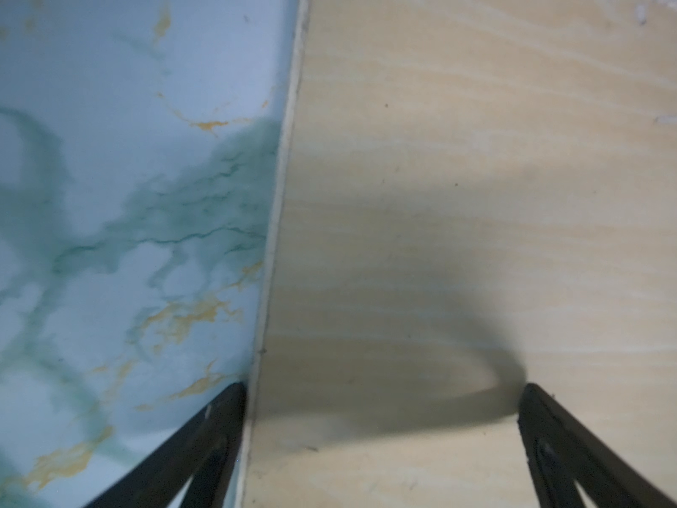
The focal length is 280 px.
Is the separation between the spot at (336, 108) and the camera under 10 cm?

Yes

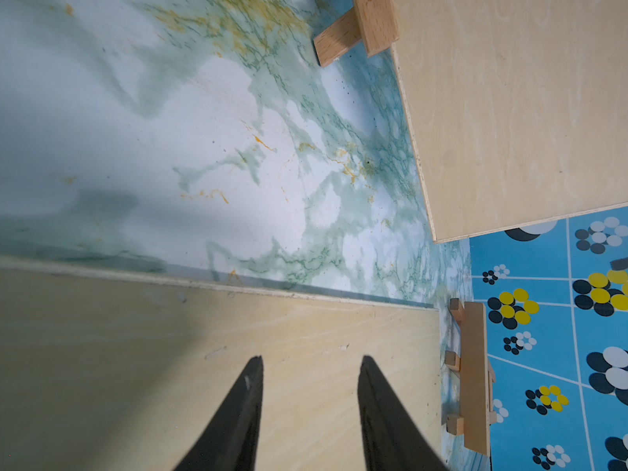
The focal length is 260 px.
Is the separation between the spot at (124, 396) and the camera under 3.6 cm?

No

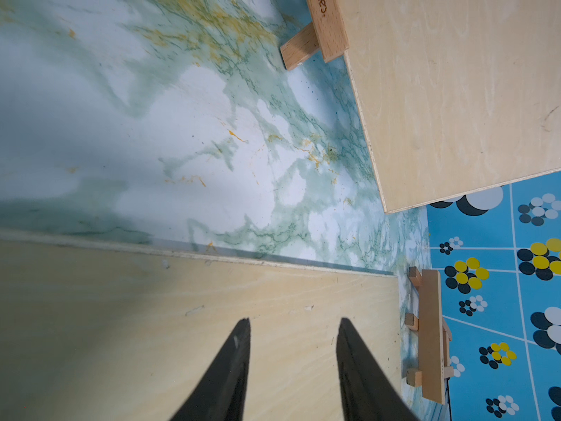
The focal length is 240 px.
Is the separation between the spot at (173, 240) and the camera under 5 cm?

No

